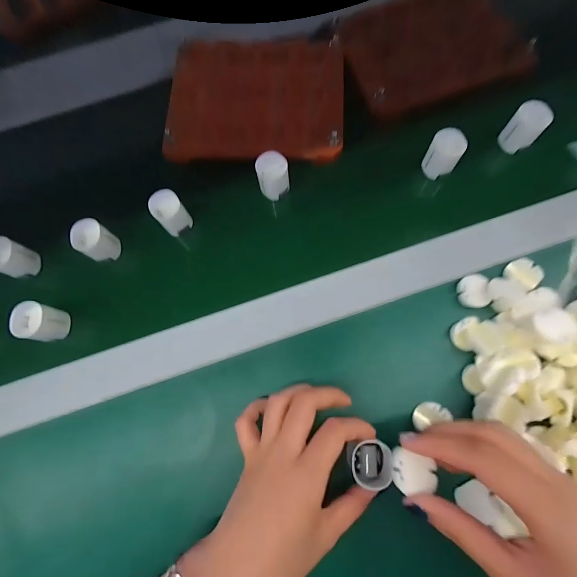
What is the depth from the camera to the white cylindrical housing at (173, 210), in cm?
31.1
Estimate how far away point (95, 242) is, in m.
0.293
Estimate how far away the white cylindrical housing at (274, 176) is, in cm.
31.4
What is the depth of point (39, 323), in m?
0.274
